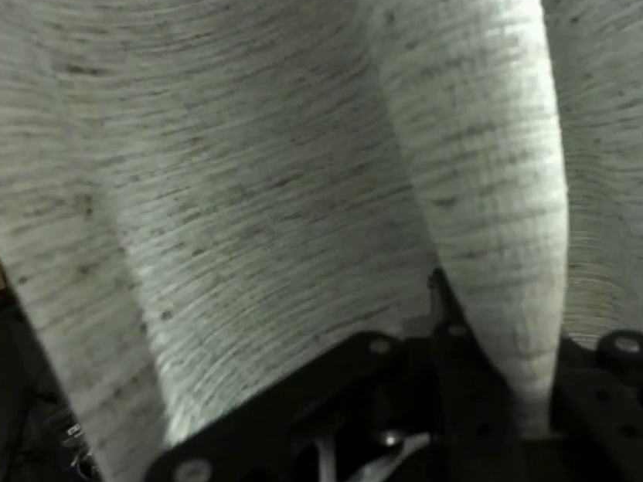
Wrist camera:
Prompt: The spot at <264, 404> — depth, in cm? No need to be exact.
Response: 10 cm.

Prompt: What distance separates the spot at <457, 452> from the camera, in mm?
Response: 82 mm or so.

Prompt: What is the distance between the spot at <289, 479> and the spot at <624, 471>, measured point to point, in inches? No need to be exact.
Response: roughly 2 in

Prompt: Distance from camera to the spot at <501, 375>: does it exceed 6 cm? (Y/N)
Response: Y.

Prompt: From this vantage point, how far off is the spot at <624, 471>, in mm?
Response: The depth is 76 mm.

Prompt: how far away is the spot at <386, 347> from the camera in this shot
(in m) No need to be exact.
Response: Roughly 0.12 m.

